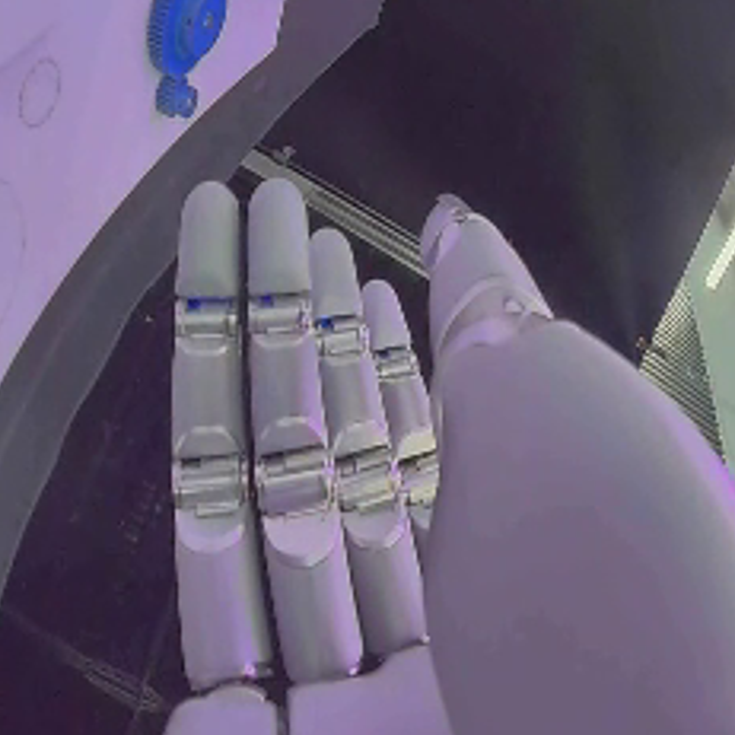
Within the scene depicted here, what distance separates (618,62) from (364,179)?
73.9cm

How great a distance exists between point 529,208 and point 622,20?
1.659 feet

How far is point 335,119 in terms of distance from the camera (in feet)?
3.405

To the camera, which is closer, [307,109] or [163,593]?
[163,593]

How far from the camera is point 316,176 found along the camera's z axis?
1.050m

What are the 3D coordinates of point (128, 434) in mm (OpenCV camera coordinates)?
(-463, 96, 788)

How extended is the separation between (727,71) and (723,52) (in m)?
0.051

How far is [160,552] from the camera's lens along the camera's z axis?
75.7 cm

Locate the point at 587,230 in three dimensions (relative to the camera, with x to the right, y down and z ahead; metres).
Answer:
(0.629, -0.334, 1.123)

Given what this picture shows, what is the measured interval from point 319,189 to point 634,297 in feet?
3.312

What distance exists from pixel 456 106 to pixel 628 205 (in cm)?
57.0

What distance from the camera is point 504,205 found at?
1.115m

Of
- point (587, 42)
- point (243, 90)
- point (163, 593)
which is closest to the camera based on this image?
point (243, 90)

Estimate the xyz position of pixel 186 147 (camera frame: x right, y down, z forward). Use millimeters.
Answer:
(-150, -134, 322)

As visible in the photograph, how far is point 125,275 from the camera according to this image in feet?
1.016

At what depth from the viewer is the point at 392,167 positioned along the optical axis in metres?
1.082

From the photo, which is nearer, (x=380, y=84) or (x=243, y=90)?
(x=243, y=90)

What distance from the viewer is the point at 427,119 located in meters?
1.036

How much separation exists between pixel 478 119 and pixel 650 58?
0.520 m

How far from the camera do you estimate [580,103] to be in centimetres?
97.5

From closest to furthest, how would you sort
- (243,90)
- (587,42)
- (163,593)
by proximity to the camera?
(243,90), (163,593), (587,42)

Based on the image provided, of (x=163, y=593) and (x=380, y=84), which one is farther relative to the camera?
(x=380, y=84)

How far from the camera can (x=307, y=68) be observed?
0.510 meters
